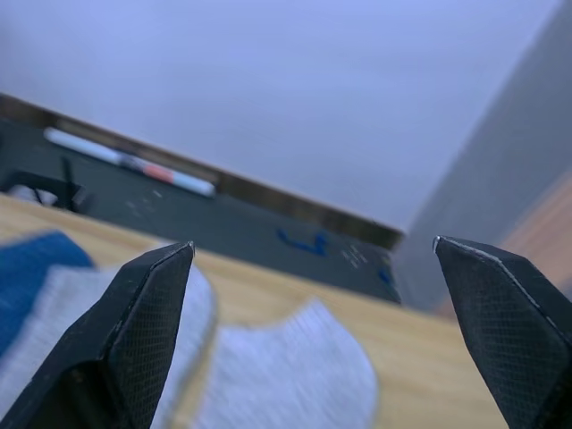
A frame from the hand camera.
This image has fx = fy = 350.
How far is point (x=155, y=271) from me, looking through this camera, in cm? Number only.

7.6

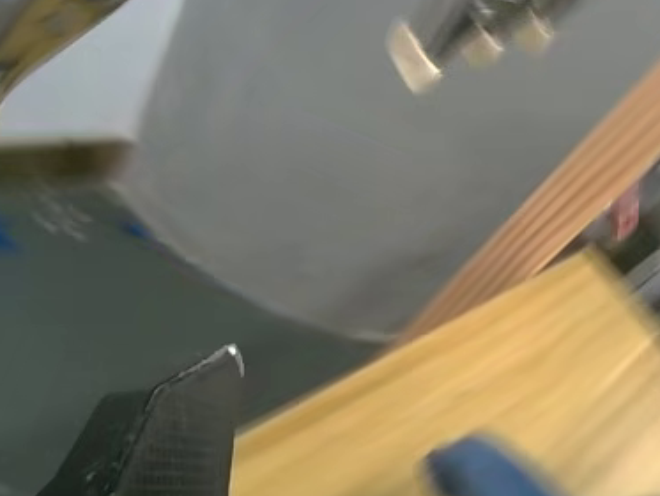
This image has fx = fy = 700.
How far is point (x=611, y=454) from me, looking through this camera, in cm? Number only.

38.4

